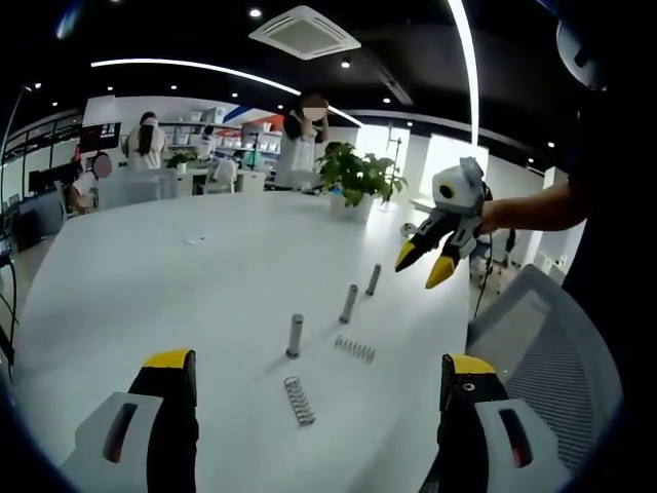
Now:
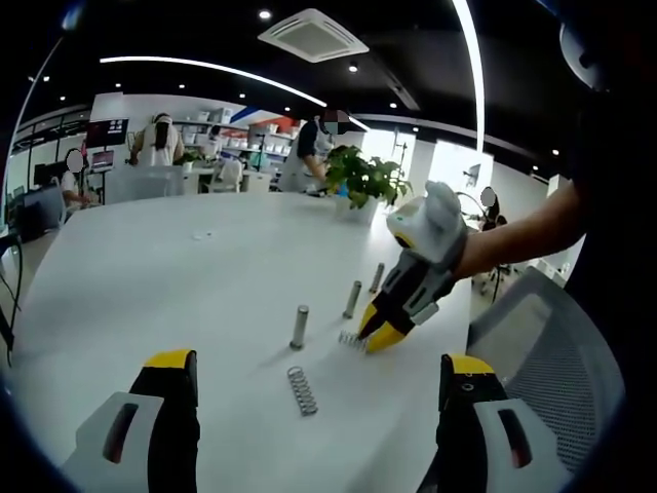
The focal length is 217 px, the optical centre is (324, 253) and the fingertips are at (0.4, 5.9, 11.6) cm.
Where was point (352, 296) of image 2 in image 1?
[348, 300]
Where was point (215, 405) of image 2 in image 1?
[213, 413]
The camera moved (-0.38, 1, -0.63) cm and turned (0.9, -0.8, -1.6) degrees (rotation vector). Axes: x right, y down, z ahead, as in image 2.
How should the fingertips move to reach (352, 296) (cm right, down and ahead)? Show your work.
Same point in image 1: (348, 300)
Lens distortion: small
Corrected for the turn = (348, 300) rotated by (-0.9, 0.8, 1.6) degrees = (350, 304)
Disparity in y = 304 - 296 = 8 px, too small to triangulate
Depth by eye ≈ 29.7 cm
Right of the camera ≈ 4.0 cm
Down from the camera ≈ 5.9 cm
Offset = (right, down, depth) - fingertips = (4.0, 5.9, 29.7) - (0.4, 5.9, 11.6) = (3.6, 0.0, 18.1) cm
Would closing now pinch that exact spot? no
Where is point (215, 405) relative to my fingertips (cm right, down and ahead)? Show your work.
Same point in image 1: (213, 413)
Lens distortion: too large to triangulate
Depth by eye ≈ 13.9 cm
Right of the camera ≈ -9.6 cm
Down from the camera ≈ 13.4 cm
Offset = (right, down, depth) - fingertips = (-9.6, 13.4, 13.9) - (0.4, 5.9, 11.6) = (-10.0, 7.5, 2.3) cm
Would closing now pinch that exact spot? no
